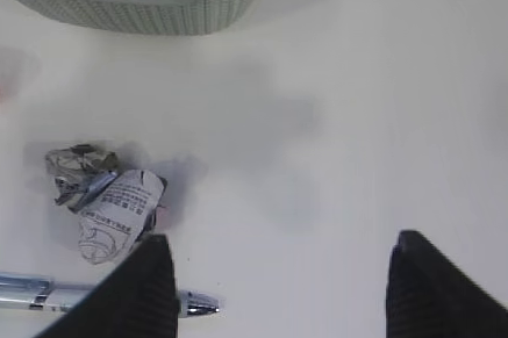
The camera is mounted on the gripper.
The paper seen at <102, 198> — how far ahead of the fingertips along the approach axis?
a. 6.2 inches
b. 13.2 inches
a
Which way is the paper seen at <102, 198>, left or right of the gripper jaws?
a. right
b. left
b
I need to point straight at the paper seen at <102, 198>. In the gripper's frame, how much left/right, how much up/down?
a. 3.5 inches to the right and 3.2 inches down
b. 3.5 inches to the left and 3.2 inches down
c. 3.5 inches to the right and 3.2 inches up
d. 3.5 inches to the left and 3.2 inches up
b
